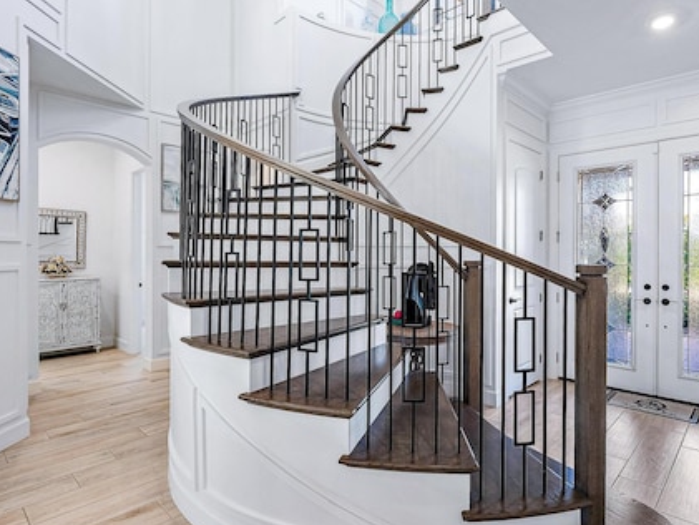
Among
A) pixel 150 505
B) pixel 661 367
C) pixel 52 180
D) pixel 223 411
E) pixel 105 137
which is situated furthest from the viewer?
pixel 52 180

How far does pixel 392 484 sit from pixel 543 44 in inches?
118

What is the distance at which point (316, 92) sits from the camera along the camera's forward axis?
4.90m

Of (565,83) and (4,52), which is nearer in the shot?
(4,52)

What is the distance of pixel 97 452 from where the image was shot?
2.90 meters

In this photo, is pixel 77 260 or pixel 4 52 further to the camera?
pixel 77 260

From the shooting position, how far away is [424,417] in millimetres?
2029

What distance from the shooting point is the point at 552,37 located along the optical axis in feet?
9.48

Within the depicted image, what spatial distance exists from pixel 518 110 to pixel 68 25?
3.66 meters

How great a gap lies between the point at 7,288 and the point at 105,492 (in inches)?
60.4

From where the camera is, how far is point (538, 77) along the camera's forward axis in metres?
3.54

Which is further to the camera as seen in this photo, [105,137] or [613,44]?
[105,137]

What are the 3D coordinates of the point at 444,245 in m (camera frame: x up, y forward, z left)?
(0.15, 3.74, -0.83)

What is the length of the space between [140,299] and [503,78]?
15.0 ft

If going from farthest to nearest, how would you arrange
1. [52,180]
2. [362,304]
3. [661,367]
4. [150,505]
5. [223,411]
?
1. [52,180]
2. [661,367]
3. [362,304]
4. [150,505]
5. [223,411]

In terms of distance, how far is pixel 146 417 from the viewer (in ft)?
11.4

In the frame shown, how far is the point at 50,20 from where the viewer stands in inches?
134

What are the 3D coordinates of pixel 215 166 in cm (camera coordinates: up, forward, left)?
(49, 235, 68)

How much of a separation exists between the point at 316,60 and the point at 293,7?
560 mm

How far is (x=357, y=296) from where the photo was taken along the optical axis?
8.73ft

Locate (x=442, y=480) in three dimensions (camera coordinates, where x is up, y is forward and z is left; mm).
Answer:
(-788, 1565, -343)

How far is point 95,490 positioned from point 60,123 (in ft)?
10.9

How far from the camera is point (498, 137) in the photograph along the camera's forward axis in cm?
346
